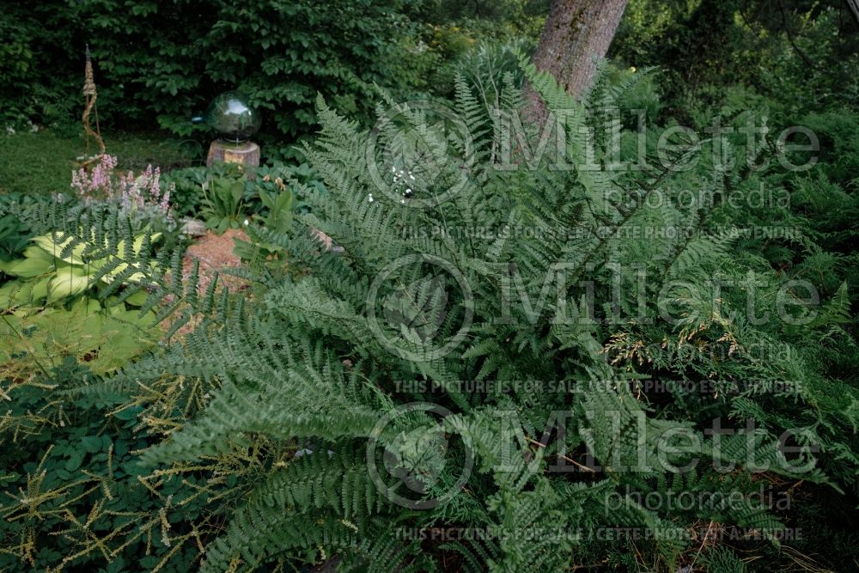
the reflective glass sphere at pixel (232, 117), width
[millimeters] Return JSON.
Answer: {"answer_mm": 260}
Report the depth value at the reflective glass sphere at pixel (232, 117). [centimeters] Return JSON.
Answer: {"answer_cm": 357.0}
